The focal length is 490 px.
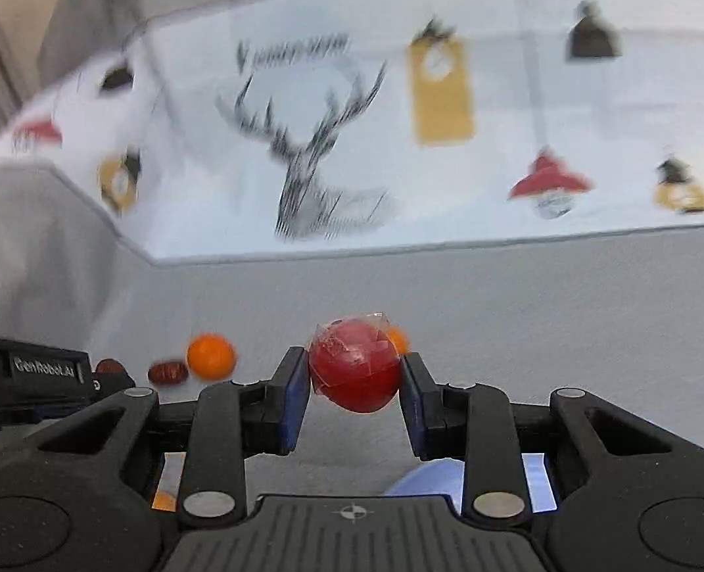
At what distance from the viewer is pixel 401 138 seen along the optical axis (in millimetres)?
492

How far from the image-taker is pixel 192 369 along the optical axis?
1.235 feet

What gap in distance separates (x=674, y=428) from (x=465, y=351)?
163 millimetres

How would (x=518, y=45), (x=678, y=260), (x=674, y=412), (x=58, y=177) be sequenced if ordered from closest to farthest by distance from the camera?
1. (x=674, y=412)
2. (x=678, y=260)
3. (x=58, y=177)
4. (x=518, y=45)

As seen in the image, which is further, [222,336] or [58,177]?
[58,177]

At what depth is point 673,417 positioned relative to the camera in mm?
267

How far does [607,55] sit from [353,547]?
1.718ft

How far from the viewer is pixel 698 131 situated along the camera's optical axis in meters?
0.409

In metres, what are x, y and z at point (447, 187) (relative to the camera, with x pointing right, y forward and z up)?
(0.095, 0.475, 0.097)

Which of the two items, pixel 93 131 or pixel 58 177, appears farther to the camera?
pixel 93 131

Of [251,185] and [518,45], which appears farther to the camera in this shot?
[251,185]

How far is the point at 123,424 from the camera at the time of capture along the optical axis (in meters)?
0.079

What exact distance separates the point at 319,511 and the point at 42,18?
102.2 centimetres

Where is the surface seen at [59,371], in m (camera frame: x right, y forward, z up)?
(-0.112, 0.164, -0.035)

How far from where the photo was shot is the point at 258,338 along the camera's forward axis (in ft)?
1.326

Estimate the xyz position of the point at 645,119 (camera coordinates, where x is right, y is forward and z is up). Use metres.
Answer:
(0.306, 0.424, 0.167)

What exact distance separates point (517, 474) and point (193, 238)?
500 millimetres

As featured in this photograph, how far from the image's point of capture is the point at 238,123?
1.775ft

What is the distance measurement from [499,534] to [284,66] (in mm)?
538

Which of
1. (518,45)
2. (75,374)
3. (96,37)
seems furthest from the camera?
(96,37)

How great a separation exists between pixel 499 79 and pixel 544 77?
0.158ft

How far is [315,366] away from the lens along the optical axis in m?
0.136

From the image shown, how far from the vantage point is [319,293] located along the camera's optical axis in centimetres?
42.8
